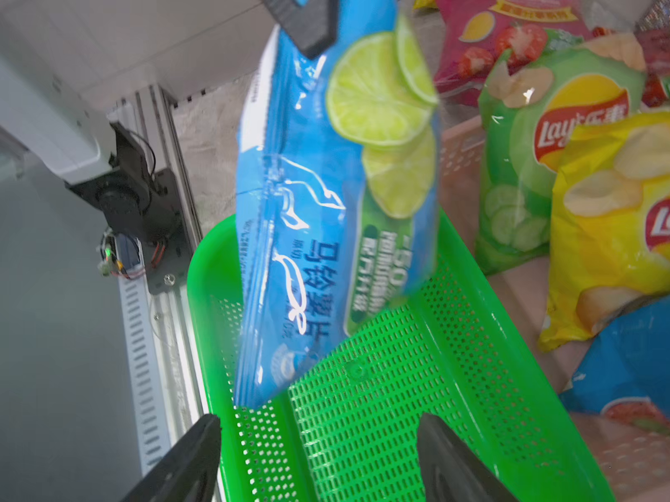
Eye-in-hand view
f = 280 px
Need to move the gripper toward the holey pink basket at 650,464 — which way sideways should it go?
A. right B. left
A
Judging by the photo, is the holey pink basket at 650,464 more to the left or more to the right than the blue bag at 337,211?
A. left B. right
B
If the robot picked up the yellow bag at 642,199, would it need to carry it left or right to reach the blue bag at 337,211?
A. right B. left
B
If the gripper moves 0.8in forward, will its fingertips overshoot the blue bag at 337,211?
A. No B. Yes
A
depth check: moving the blue bag at 337,211 to the holey pink basket at 650,464, does it go closer to the camera or farther from it?
A. farther B. closer
A
